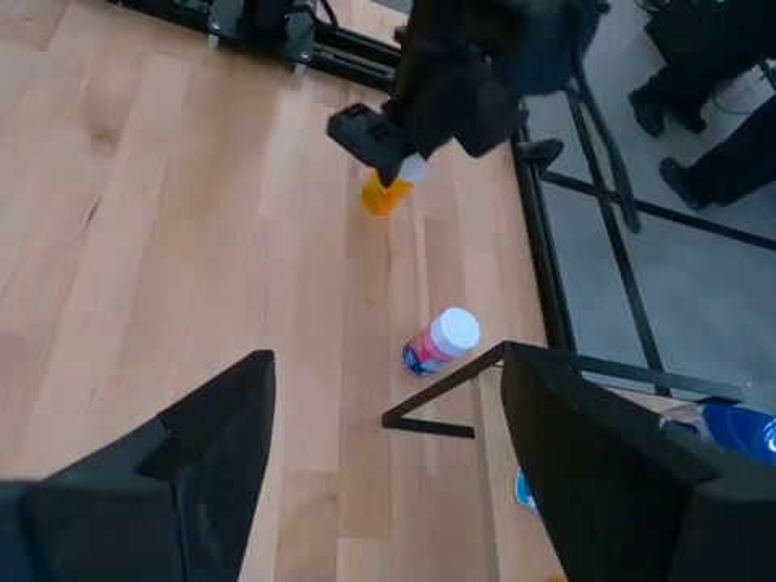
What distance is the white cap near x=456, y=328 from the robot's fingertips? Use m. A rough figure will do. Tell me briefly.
Close to 0.35 meters.
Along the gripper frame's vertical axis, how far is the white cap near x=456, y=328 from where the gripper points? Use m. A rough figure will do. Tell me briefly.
It's 0.13 meters down in the gripper's frame.
